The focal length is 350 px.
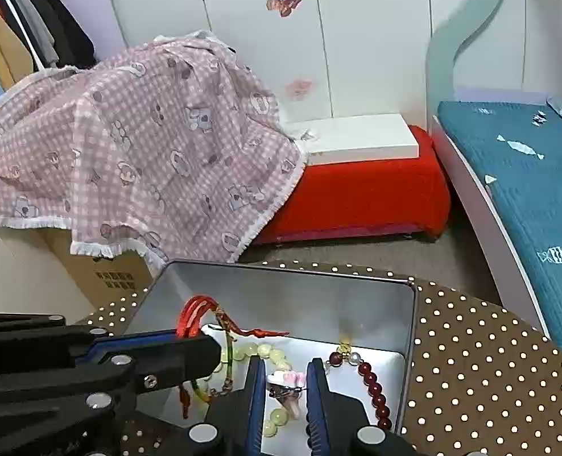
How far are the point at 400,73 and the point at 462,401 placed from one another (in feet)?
4.20

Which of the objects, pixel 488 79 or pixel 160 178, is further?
pixel 488 79

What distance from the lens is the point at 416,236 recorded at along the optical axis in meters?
1.27

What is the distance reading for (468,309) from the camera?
21.0 centimetres

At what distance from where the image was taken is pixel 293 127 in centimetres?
116.2

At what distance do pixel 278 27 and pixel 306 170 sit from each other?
558 millimetres

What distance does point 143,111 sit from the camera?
745 mm

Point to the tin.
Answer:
(410, 320)

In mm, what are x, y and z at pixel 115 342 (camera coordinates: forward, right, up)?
(121, -65, -43)

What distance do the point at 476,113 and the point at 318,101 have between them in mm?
596

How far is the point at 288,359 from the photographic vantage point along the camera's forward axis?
206mm

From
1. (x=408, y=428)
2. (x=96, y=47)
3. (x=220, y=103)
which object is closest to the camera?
(x=408, y=428)

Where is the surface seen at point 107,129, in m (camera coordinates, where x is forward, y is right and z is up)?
(0.628, -0.343, 0.207)

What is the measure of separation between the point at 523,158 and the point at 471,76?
0.47 metres

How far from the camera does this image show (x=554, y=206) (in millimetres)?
668

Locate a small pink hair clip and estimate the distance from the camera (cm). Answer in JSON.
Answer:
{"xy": [288, 382], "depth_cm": 12.6}

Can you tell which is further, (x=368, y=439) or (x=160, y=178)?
(x=160, y=178)

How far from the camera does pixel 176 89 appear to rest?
0.87m

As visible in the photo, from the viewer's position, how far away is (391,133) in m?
1.14

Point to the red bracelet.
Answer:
(199,317)
